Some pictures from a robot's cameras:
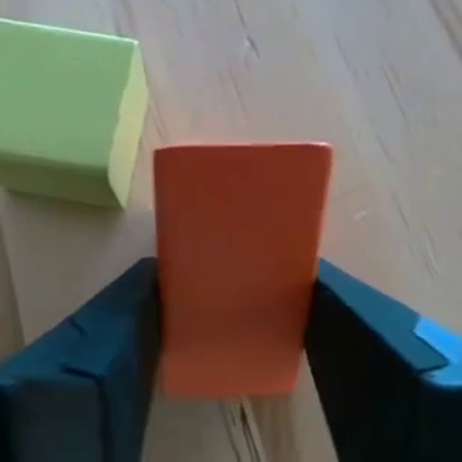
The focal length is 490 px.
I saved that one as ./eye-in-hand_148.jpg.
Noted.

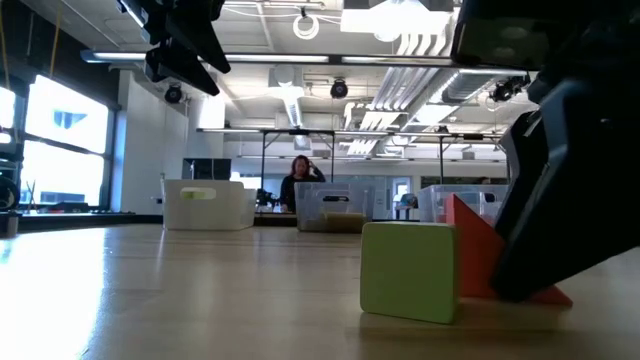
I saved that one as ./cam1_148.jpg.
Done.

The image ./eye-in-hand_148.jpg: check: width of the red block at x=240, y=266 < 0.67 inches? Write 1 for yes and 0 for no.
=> 0
